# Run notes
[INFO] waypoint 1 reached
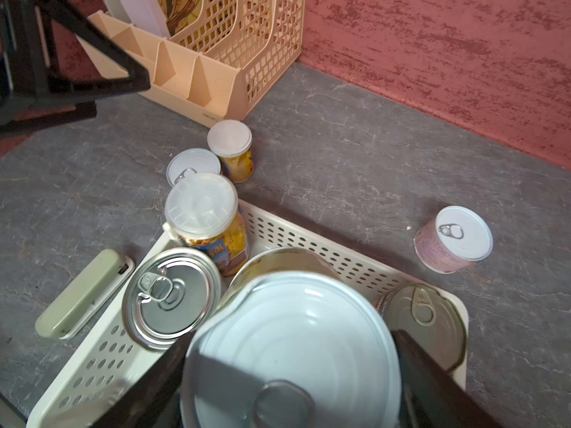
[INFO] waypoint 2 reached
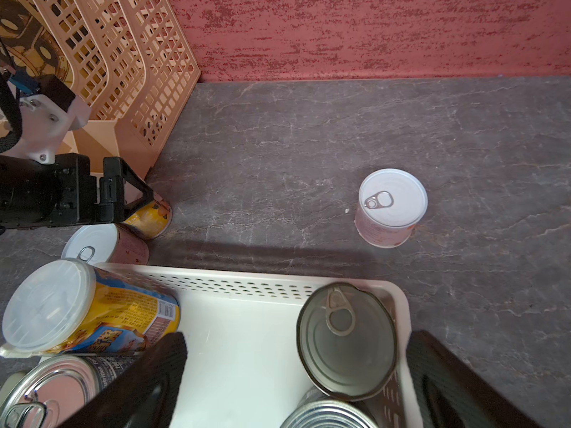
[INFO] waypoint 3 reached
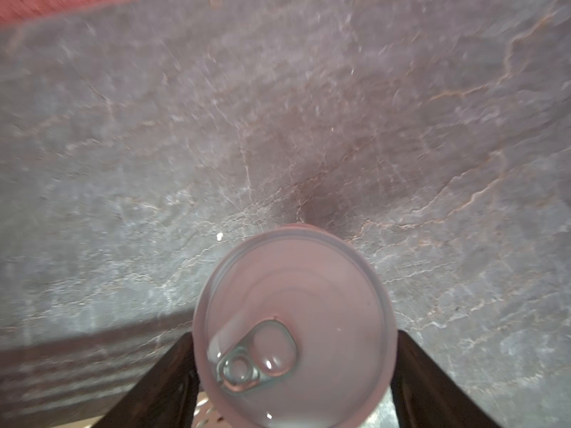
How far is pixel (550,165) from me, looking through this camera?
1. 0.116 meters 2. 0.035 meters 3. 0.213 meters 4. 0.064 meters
3. 0.213 meters

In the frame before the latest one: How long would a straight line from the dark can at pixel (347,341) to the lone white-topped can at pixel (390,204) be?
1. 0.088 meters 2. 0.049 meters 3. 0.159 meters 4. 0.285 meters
3. 0.159 meters

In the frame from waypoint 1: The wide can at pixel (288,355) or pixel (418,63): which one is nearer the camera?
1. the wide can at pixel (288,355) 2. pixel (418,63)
1. the wide can at pixel (288,355)

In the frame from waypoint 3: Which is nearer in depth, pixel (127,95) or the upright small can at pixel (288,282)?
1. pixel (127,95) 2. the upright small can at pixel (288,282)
2. the upright small can at pixel (288,282)

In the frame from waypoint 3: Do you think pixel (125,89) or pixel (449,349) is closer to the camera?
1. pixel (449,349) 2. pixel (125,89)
1. pixel (449,349)

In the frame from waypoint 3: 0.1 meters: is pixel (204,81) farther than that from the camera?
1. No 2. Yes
2. Yes

